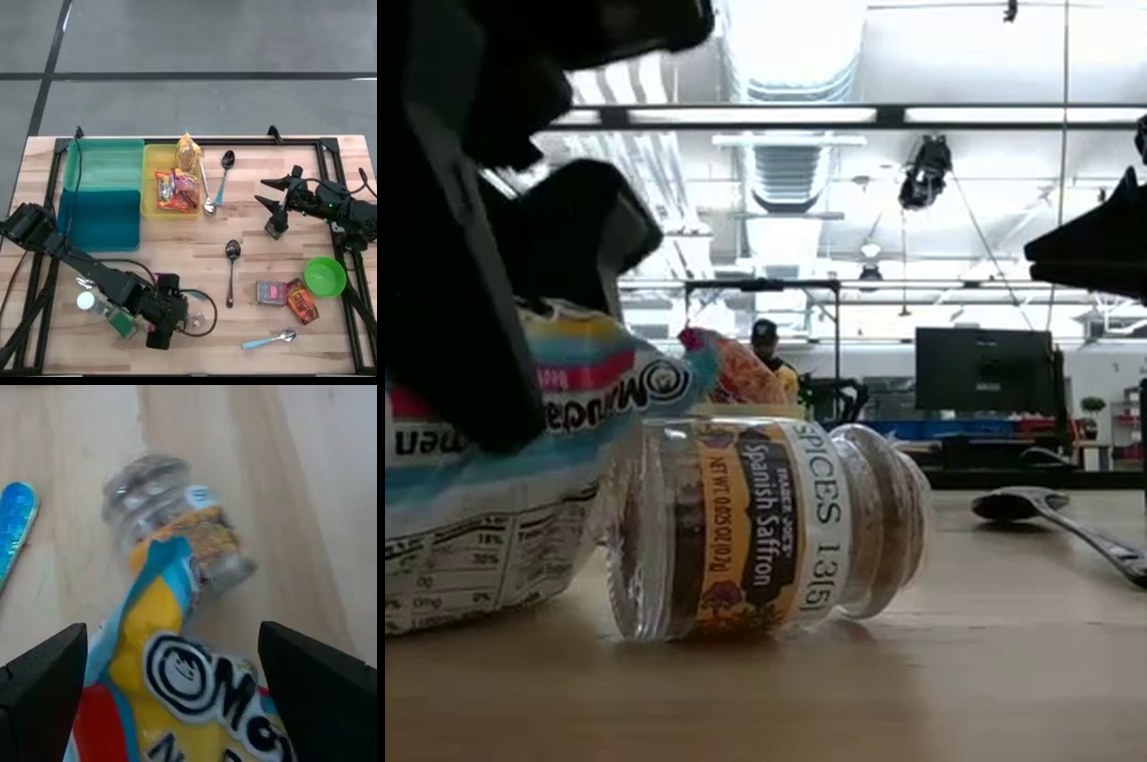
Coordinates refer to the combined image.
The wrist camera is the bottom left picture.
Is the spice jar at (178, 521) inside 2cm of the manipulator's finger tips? No.
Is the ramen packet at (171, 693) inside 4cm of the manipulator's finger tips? Yes.
